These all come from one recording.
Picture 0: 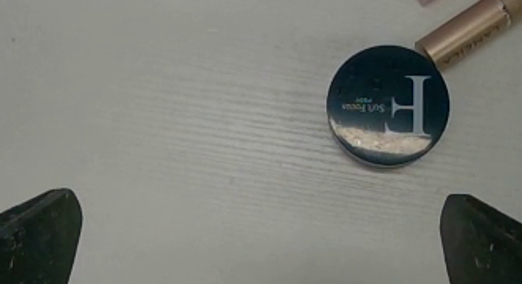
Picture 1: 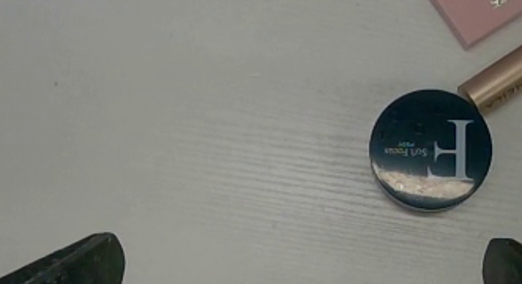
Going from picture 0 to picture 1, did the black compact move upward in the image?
no
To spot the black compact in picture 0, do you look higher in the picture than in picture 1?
yes
